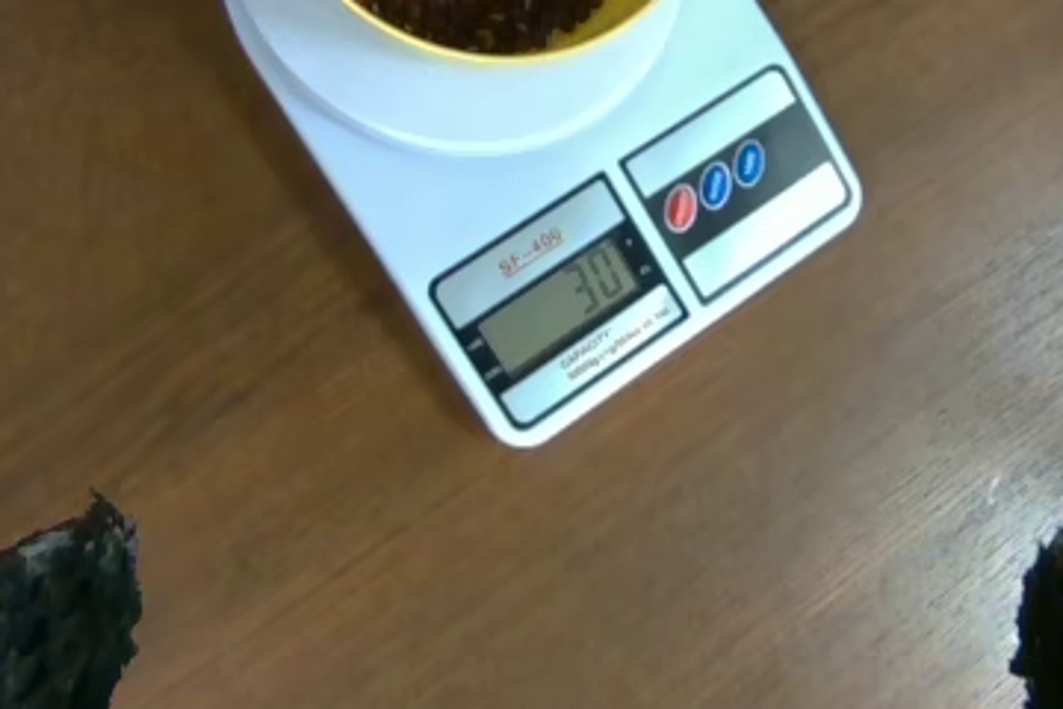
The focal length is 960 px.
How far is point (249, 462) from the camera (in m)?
0.299
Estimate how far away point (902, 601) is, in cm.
34.0
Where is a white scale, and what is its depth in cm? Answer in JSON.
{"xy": [583, 223], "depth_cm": 30.9}
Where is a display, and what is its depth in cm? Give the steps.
Pixel: (589, 285)
Endpoints: (494, 348), (625, 263)
Size in the image = sqrt((625 - 494)^2 + (348 - 263)^2) = 156 px
True size ≈ 5.1 cm
Depth = focal length * true size / size in the image = 960 * 5.1 / 156 = 31.4 cm
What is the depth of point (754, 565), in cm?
33.0
